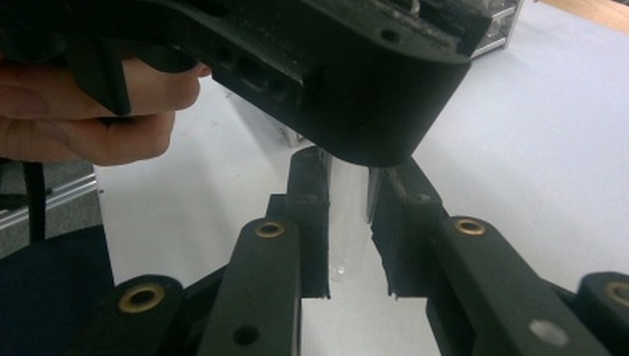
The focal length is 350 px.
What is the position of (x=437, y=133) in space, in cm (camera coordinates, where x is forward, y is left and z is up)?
(27.6, -9.8, 3.5)

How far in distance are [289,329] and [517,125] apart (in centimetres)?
28.5

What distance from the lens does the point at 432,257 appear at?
76 millimetres

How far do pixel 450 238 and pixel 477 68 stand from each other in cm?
30.6

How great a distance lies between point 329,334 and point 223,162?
6.14 inches

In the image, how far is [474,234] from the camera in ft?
0.23

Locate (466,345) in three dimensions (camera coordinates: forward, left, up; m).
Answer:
(0.062, -0.027, -0.030)

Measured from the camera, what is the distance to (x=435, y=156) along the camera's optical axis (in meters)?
0.26

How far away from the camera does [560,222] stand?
0.21 meters

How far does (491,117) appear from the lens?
280mm

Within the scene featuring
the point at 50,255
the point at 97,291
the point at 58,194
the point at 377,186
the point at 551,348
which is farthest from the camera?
the point at 58,194

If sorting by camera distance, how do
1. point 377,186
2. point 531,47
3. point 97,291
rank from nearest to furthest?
1. point 377,186
2. point 97,291
3. point 531,47

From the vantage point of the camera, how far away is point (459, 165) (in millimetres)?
252

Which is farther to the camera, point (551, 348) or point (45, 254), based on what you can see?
point (45, 254)

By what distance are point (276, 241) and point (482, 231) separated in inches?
1.65

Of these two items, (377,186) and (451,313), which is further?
(377,186)

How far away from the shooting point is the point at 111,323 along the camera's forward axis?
53 millimetres

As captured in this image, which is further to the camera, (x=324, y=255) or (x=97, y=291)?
(x=97, y=291)

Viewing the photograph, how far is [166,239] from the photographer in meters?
0.24

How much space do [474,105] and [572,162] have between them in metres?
0.09

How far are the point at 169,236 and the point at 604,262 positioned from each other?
0.27m

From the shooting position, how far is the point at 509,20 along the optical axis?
0.32m

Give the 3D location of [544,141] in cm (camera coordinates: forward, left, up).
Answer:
(25.8, -17.4, 2.7)
